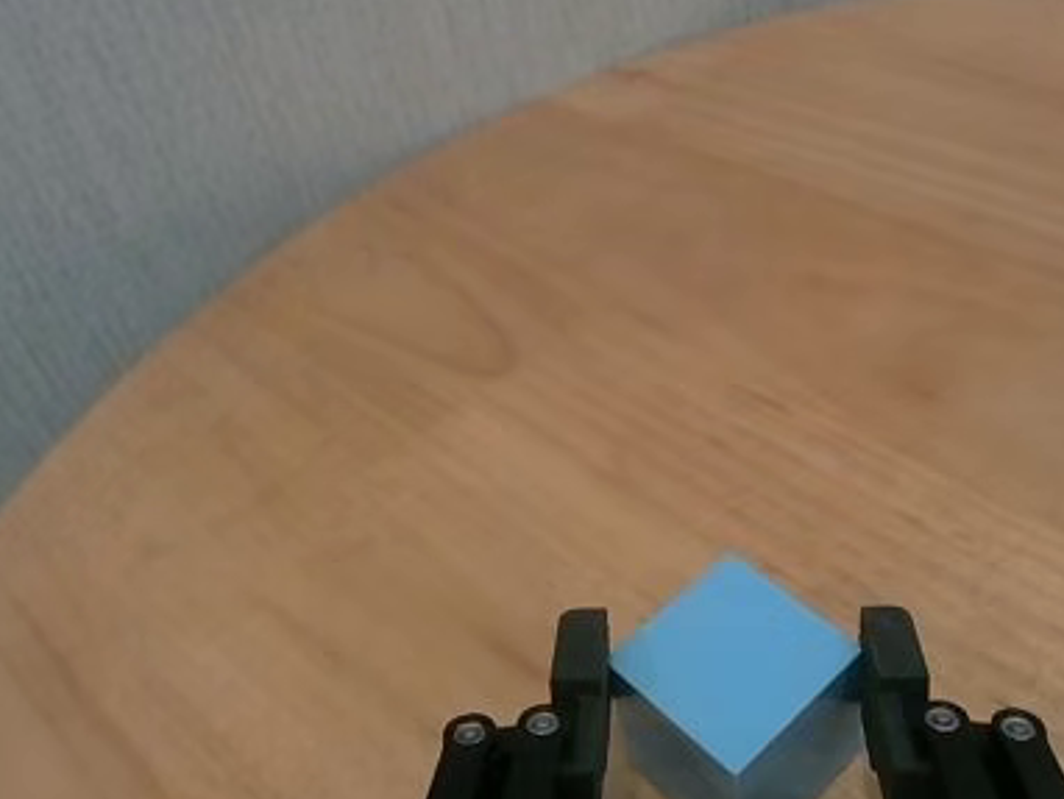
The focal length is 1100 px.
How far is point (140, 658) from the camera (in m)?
0.23
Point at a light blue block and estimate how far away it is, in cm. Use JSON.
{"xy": [739, 714], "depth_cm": 16.1}
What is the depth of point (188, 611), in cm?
23.5
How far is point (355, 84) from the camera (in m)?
0.36
